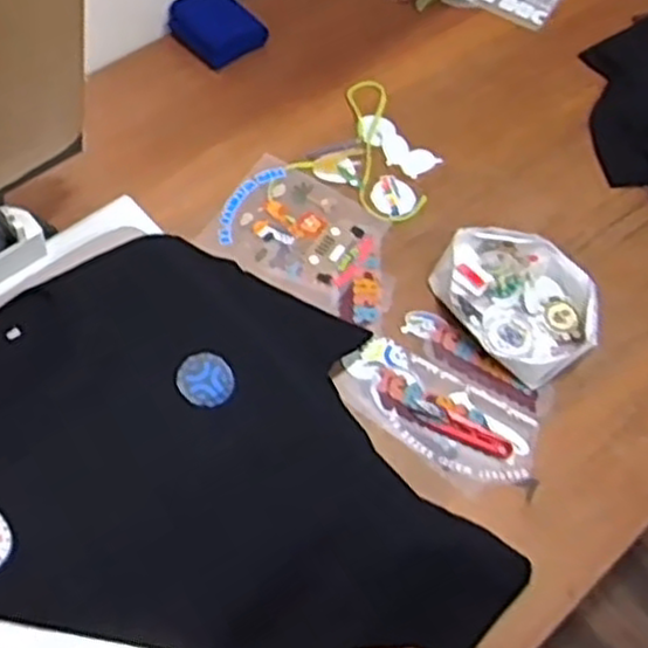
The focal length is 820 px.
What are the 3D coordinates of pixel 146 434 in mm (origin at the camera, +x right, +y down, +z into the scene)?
(-165, 102, 754)

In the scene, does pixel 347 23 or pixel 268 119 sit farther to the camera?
pixel 347 23

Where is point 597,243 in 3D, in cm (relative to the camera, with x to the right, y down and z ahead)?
(34.9, -10.6, 109.7)

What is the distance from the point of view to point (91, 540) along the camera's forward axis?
0.717 meters

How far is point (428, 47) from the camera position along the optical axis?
4.068ft

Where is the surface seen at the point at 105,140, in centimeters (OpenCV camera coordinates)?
(-29.2, -24.5, 106.4)

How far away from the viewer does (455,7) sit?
1286 millimetres

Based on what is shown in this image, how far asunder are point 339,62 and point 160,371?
2.139ft

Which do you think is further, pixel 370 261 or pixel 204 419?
pixel 370 261

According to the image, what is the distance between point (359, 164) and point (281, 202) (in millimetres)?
128

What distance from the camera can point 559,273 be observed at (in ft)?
3.372

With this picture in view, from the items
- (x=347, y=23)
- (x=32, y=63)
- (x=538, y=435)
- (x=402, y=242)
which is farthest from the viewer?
(x=347, y=23)

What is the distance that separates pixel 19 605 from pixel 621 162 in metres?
0.961

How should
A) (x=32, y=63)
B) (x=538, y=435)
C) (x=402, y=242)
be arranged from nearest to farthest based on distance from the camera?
(x=32, y=63) < (x=538, y=435) < (x=402, y=242)

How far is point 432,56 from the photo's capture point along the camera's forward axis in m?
1.234

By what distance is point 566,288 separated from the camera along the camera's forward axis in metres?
1.026

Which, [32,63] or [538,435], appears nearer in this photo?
[32,63]

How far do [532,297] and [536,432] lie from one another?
163 mm

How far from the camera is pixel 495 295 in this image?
101.5 cm

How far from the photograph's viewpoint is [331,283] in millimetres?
1008

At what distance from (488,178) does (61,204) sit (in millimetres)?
571

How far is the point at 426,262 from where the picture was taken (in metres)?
1.037

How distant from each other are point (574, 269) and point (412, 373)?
24.1cm
